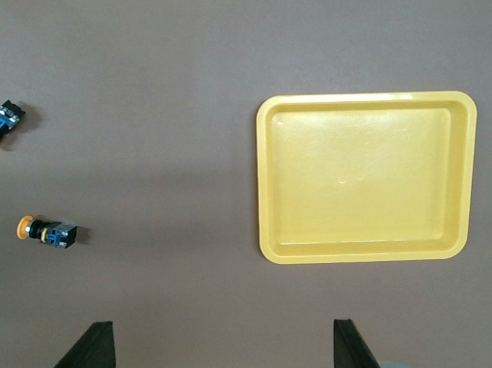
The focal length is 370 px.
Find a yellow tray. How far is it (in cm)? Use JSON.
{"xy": [366, 172], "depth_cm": 60.0}
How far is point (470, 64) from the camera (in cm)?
56.7
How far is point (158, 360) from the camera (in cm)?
66.1
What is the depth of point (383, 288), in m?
0.635
